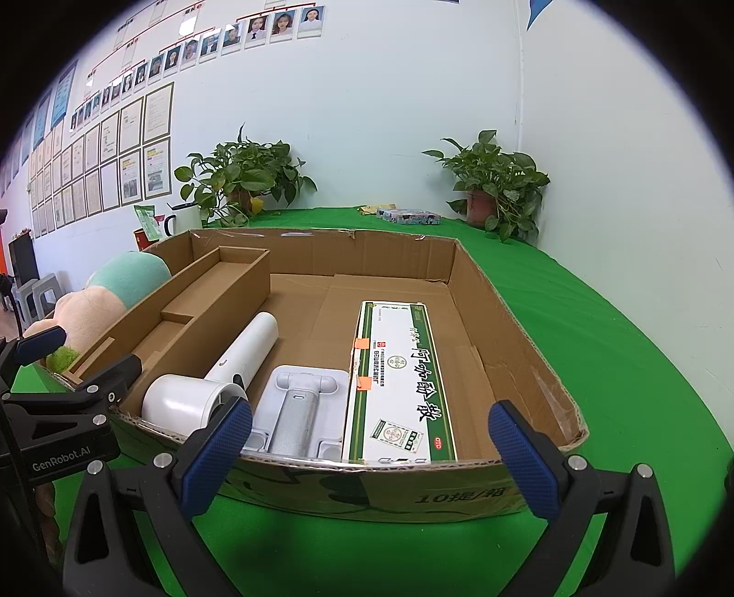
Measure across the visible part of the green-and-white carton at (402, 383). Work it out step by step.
Physical size ≈ 5.9 cm
Endpoints: (349, 381), (443, 385)
Size in the image = √((443 - 349)² + (385 - 381)²) = 94 px
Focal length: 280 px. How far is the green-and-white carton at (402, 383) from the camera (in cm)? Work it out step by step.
Depth = focal length × physical size / size in the image = 280 × 5.9 / 94 = 17.6 cm
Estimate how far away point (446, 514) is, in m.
0.118
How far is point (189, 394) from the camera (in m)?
0.126
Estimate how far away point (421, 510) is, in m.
0.113
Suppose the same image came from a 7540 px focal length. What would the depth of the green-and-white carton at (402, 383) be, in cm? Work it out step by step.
Depth = focal length × physical size / size in the image = 7540 × 5.9 / 94 = 473.3 cm
